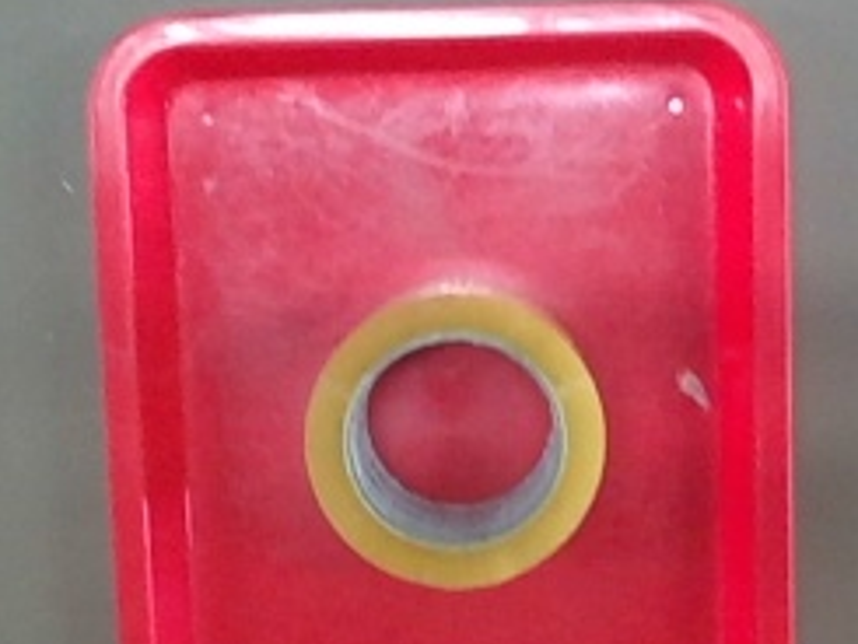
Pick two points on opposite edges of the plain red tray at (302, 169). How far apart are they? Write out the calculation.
Actual size ≈ 26.3 cm
Opposite edges: (110, 436), (790, 417)
Size in pixels = √((790 - 110)² + (436 - 417)²) = 680 px
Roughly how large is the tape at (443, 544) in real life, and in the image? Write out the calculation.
Actual size ≈ 11.0 cm
Opposite edges: (306, 441), (604, 441)
Size in pixels = 604 - 306 = 298 px
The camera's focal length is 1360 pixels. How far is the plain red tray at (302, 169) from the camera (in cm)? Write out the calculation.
Depth = focal length · actual size / size in pixels = 1360 · 26.3 / 680 = 52.6 cm
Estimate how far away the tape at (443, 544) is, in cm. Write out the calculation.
Depth = focal length · actual size / size in pixels = 1360 · 11.0 / 298 = 50.2 cm
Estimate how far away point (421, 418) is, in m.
0.55
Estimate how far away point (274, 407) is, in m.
0.55
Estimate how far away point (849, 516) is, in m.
0.56
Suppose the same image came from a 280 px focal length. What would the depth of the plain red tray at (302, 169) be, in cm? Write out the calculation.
Depth = focal length · actual size / size in pixels = 280 · 26.3 / 680 = 10.8 cm
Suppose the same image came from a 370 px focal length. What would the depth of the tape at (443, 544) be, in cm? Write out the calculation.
Depth = focal length · actual size / size in pixels = 370 · 11.0 / 298 = 13.7 cm
